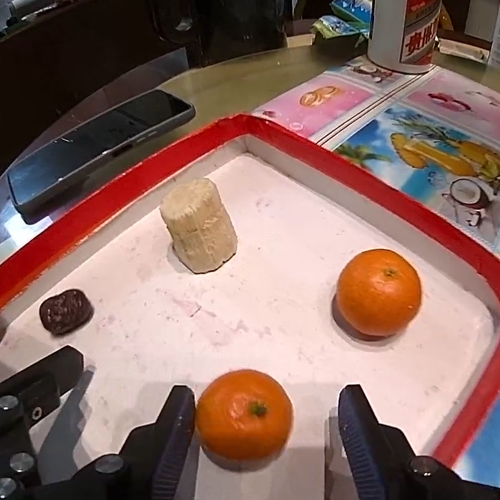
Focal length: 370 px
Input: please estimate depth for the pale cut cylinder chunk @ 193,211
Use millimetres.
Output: I'd say 156 millimetres.
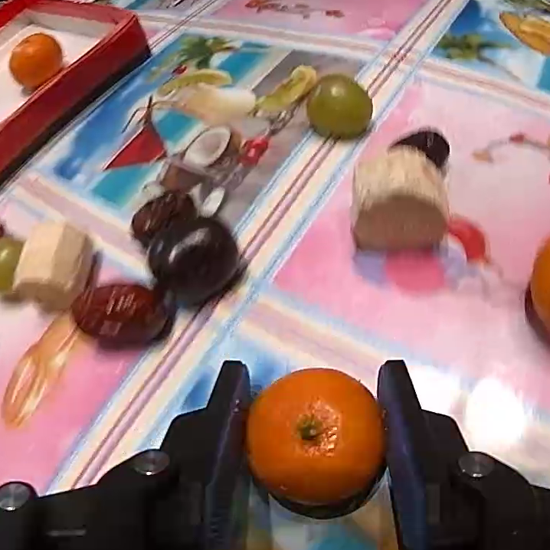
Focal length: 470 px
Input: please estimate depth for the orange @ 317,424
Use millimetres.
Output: I'd say 97 millimetres.
